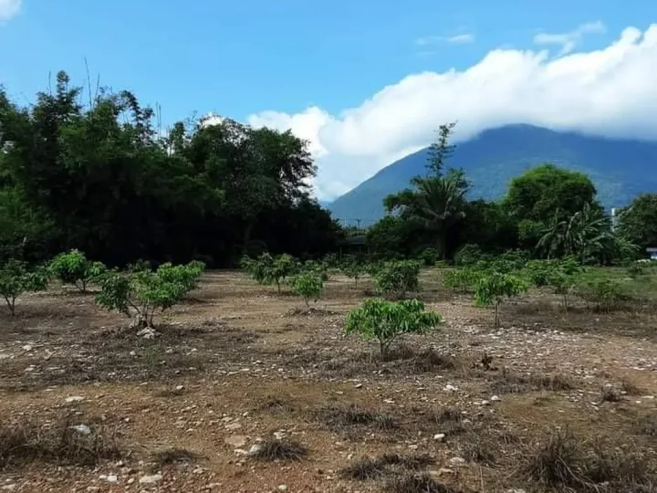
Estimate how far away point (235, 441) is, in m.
3.852
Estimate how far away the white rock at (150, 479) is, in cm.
328.3
